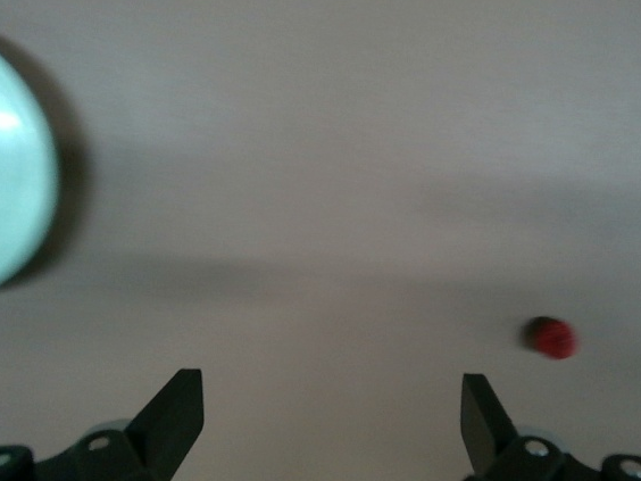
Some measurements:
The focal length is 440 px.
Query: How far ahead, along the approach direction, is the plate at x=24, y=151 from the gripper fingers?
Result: Approximately 5.9 inches.
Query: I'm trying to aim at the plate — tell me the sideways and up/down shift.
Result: 8.8 inches to the left and 4.1 inches up to line up with the plate.
